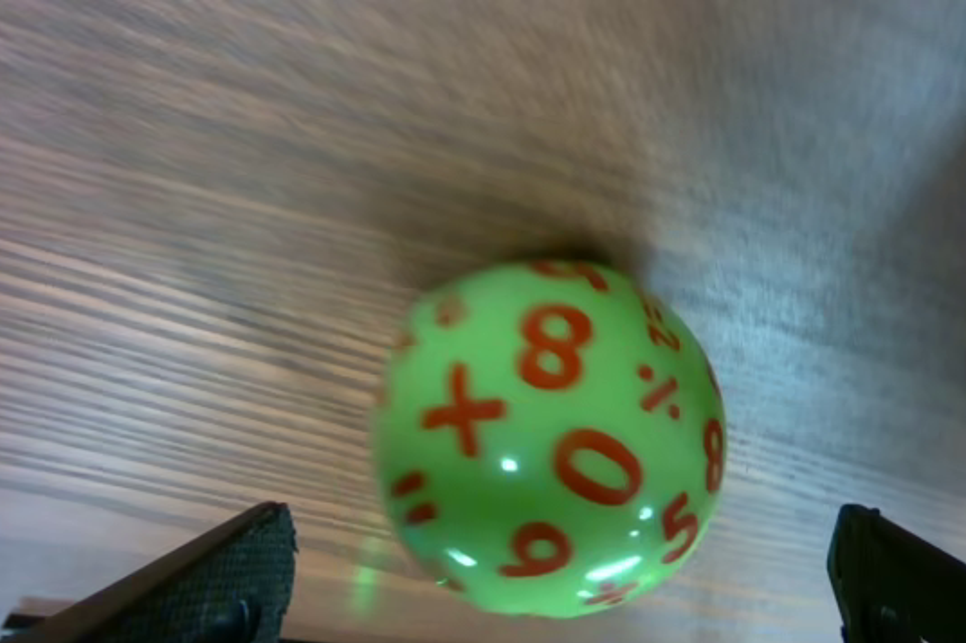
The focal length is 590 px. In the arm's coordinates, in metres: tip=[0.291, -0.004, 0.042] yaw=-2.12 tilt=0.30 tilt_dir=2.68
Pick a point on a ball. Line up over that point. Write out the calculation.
Ball: at (550, 433)
Going straight down, the gripper lands at: (559, 533)
Error right in the image ~ -0.001 m
Error up in the image ~ 0.024 m
Image right, in the arm's axes = (cos(yaw), sin(yaw)) = (cos(-2.12), sin(-2.12)) = (-0.522, -0.853)
Image up, in the arm's axes = (-sin(yaw), cos(yaw)) = (0.853, -0.522)
Move = error right * image right + error up * image up = -0.001 * (-0.522, -0.853) + 0.024 * (0.853, -0.522) = (0.021, -0.012) m
New position = tip + move = (0.291, -0.004) + (0.021, -0.012) = (0.312, -0.016) m
Length of the move = sqrt(0.021**2 + (-0.012)**2) = 0.024 m
Already lined up (within 0.02 m)? 0.024 >= 0.02, so no
